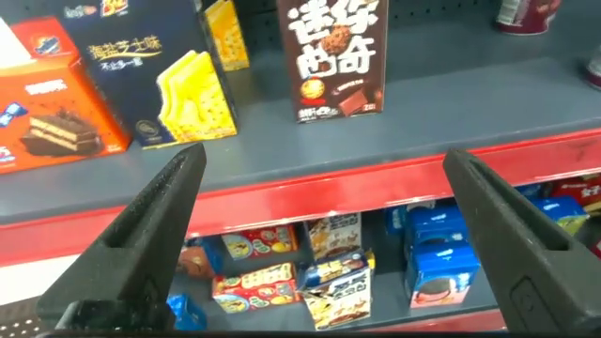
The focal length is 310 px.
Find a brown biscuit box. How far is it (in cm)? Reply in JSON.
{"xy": [334, 56], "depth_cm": 27.8}
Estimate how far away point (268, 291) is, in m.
0.548
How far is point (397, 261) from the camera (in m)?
0.631
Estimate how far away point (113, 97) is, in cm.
28.5
